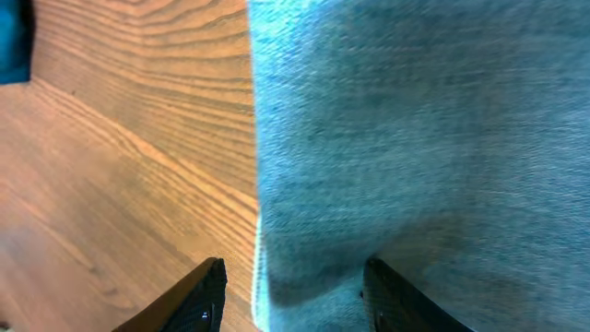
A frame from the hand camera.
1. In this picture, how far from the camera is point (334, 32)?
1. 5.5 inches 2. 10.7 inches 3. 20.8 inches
1. 5.5 inches
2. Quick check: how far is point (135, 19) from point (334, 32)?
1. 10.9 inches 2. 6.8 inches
2. 6.8 inches
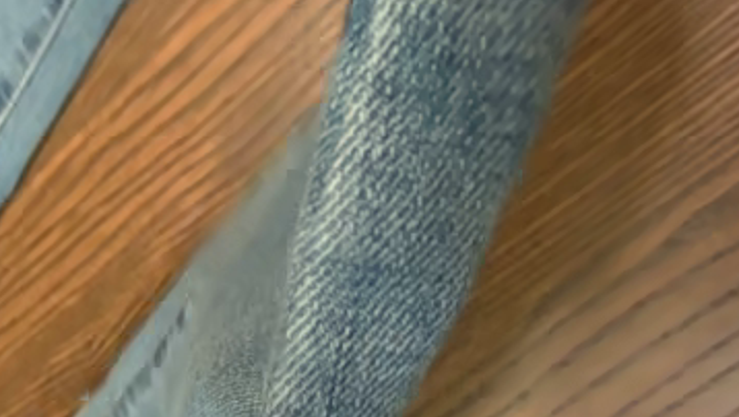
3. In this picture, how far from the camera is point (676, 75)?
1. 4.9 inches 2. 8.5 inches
2. 8.5 inches
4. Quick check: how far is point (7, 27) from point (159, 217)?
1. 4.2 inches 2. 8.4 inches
1. 4.2 inches
